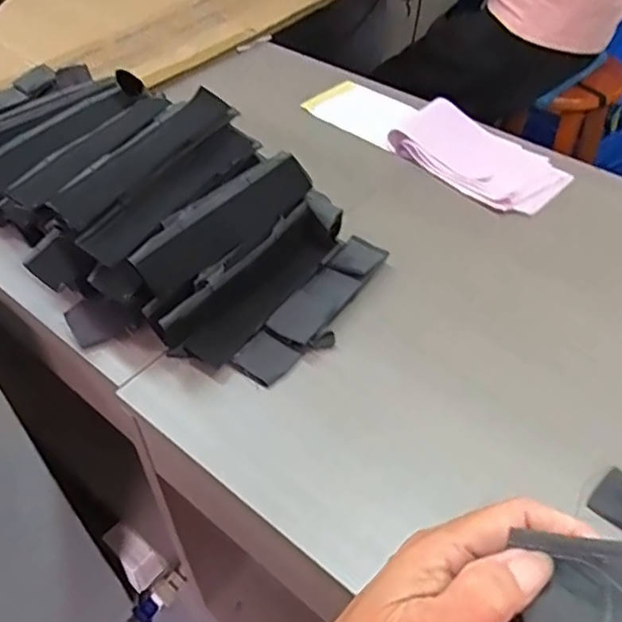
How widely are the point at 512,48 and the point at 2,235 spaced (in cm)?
89.9

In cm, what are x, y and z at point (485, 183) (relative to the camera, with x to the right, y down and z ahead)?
(20.9, -15.3, 72.7)

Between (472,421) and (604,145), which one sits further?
(604,145)

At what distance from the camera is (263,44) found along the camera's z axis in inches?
38.73

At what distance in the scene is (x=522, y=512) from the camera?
0.236 m

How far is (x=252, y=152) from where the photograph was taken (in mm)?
585

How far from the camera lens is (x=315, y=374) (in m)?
0.597

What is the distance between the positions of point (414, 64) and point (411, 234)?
21.13 inches

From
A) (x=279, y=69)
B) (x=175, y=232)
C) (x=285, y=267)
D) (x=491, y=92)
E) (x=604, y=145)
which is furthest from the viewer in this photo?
(x=604, y=145)

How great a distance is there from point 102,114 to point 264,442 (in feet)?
1.251

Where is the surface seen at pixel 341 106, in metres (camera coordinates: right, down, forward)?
(0.042, -0.280, 0.833)

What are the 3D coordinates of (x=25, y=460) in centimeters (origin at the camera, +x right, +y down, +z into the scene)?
(-30.1, 15.8, 63.9)

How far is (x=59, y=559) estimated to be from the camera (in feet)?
2.348

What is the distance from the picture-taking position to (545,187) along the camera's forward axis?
2.371 ft

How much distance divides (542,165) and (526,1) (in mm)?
542

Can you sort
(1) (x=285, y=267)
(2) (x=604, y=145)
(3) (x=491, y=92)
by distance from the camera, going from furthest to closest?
(2) (x=604, y=145) → (3) (x=491, y=92) → (1) (x=285, y=267)

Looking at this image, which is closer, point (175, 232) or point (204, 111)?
point (175, 232)

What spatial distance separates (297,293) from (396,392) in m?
0.150

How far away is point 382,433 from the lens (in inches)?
24.21

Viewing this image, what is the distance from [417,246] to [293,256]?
1.031 feet

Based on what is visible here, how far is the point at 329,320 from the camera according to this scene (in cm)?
55.8

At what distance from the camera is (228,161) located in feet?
1.827

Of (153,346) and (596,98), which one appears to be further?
(596,98)
